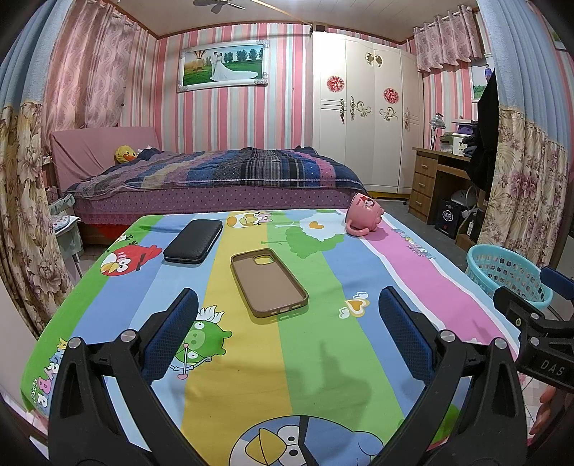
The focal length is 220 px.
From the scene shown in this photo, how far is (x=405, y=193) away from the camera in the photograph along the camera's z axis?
272.7cm

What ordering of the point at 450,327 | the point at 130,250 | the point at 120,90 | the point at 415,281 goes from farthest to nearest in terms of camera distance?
1. the point at 120,90
2. the point at 130,250
3. the point at 415,281
4. the point at 450,327

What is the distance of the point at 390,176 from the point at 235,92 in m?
2.407

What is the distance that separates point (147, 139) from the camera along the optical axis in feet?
8.051

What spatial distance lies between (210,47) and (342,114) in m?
2.199

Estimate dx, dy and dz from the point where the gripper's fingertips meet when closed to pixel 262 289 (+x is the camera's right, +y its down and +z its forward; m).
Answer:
(-0.033, 0.050, 0.168)

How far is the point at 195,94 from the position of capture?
258.4 centimetres

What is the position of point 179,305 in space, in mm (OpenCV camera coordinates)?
(-50, 37, 91)

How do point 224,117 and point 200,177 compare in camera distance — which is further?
point 224,117

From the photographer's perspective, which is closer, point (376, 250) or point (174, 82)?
point (376, 250)

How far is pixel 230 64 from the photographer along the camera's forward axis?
2.449 metres

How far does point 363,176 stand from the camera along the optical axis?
261.8cm

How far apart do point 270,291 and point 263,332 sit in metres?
0.071

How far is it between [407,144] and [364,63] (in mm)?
1200

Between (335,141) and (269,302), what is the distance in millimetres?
2509

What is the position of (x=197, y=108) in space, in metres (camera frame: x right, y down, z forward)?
(-1.278, -1.721, 2.672)

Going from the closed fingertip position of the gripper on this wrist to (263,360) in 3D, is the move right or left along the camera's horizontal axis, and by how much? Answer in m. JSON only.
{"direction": "left", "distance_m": 0.024}

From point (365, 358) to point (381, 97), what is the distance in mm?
2937

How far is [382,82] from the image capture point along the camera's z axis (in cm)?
217.5

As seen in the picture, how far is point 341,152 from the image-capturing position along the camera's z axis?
8.170 feet

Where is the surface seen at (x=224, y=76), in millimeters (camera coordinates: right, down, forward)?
(-882, -2150, 2511)

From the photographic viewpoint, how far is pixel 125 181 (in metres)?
1.152

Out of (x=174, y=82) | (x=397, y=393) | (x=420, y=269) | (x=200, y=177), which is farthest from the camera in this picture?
(x=174, y=82)

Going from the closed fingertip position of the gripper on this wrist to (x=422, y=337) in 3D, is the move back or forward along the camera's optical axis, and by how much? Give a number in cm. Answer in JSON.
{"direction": "back", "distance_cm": 6.5}

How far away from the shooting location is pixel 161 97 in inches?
98.86

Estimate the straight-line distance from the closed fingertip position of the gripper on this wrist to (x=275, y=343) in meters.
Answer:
0.124

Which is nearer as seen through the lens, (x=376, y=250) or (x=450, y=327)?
(x=450, y=327)
